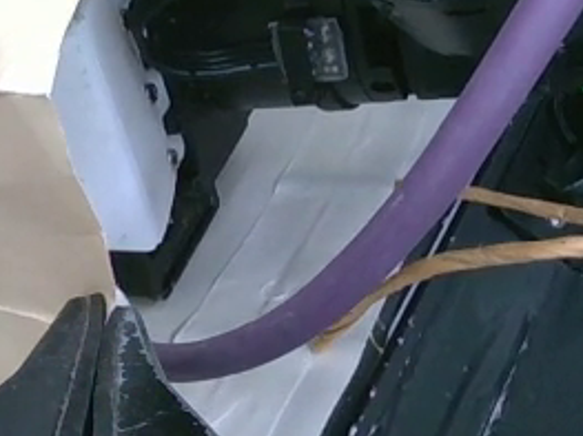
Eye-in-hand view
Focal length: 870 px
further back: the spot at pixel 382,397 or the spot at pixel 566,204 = spot at pixel 566,204
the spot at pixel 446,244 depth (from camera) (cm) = 50.9
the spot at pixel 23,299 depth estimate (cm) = 16.5
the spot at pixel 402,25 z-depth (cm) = 15.3
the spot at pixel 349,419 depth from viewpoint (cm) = 44.8
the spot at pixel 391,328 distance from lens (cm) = 48.3
